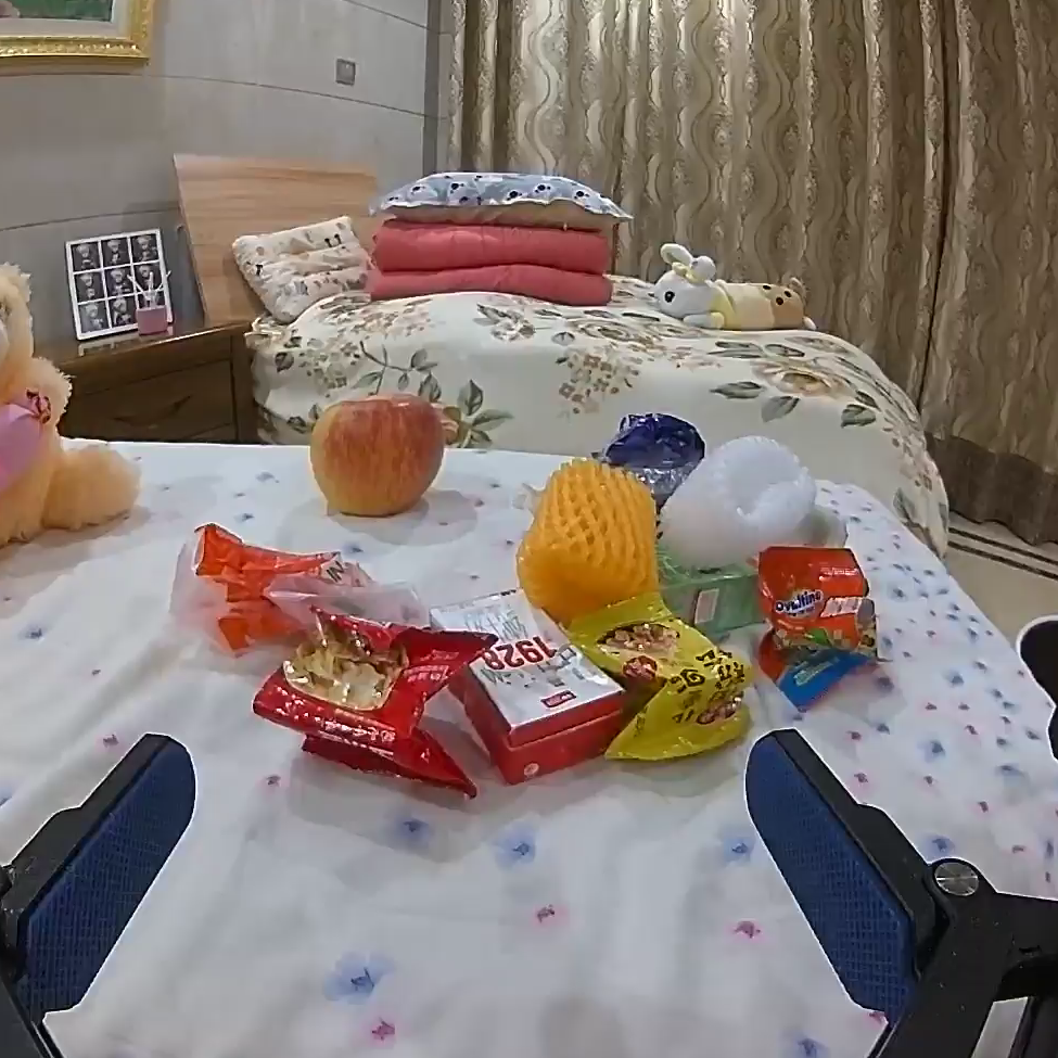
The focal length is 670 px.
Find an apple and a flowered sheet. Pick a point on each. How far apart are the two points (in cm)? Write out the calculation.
Apple: pixel (380, 446), depth ≈ 41.4 cm
Flowered sheet: pixel (525, 372), depth ≈ 115.8 cm
Offset in the image plane ≈ 29.1 cm
Depth offset = 115.8 − 41.4 = 74.4 cm
Total distance = √(offset in the image plane² + depth offset²) = √(29.1² + 74.4²) = 79.9 cm
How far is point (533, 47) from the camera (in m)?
1.900
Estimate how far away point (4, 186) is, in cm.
108.3
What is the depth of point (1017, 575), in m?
1.385
